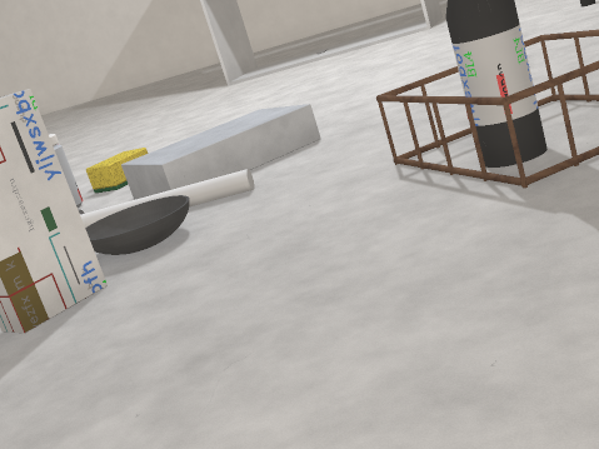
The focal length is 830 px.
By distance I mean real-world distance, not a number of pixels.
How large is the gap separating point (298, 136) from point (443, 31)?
3.356 feet

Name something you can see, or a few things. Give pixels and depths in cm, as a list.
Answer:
- bowl (136,219): 91.9 cm
- sponge (111,171): 124.5 cm
- box (223,150): 105.9 cm

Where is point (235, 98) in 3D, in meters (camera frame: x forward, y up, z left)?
(2.011, 0.307, 0.155)

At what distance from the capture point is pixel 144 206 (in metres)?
0.923

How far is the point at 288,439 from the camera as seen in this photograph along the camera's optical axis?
401 millimetres

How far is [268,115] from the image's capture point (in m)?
1.144

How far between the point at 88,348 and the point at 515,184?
360 millimetres

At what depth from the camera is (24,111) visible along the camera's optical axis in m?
0.706

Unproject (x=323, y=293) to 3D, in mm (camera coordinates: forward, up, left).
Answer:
(576, -48, -17)

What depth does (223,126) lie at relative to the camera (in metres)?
1.174

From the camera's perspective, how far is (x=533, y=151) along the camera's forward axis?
2.411 feet

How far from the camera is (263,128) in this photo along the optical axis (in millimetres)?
1090

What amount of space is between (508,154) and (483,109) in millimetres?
46

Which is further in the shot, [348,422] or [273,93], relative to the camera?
[273,93]

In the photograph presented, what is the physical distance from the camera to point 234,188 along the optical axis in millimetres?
952

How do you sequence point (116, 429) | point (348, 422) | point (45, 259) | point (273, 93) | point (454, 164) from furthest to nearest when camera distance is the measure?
point (273, 93) > point (454, 164) > point (45, 259) > point (116, 429) > point (348, 422)

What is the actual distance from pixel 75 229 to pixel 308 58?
67.51 inches

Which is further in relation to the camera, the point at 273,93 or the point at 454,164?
the point at 273,93
